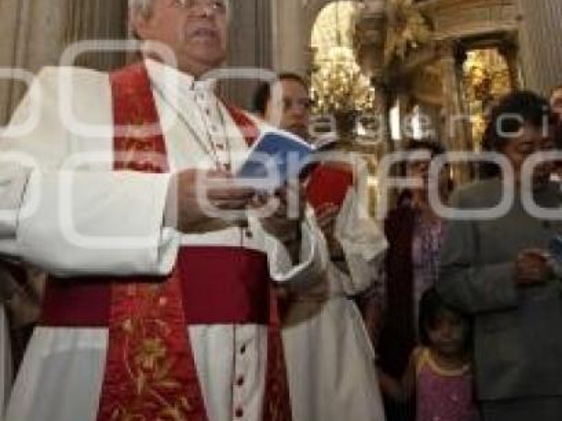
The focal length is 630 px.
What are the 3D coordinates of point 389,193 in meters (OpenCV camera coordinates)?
(0.69, -0.11, 3.97)

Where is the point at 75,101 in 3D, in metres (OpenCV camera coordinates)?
(-0.52, -0.28, 1.65)

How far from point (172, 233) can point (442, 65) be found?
11.3 meters

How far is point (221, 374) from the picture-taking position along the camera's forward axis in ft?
5.00

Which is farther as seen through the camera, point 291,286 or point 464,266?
point 464,266

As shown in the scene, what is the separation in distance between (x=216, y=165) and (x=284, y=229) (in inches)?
9.7

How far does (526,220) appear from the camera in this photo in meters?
2.44

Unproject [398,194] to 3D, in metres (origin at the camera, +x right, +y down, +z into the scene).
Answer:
(0.72, -0.10, 3.81)

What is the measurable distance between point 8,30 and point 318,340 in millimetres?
7947

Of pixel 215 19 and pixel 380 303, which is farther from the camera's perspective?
pixel 380 303

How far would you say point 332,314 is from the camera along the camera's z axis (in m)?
2.21

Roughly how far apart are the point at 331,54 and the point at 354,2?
3.70 meters

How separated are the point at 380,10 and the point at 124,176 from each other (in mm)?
12824

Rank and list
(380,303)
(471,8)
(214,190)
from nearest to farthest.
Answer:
(214,190) → (380,303) → (471,8)

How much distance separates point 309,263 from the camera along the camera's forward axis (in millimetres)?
1678

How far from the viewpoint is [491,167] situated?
8.70 ft

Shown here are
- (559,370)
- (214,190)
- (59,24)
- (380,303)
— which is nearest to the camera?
(214,190)

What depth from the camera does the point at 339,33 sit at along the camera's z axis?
1677 centimetres

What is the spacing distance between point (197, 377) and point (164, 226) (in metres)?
0.35

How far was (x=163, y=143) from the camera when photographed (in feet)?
5.51

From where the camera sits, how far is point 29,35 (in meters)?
8.35

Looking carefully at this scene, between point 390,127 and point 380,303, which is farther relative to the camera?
point 390,127

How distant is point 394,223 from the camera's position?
3567 mm
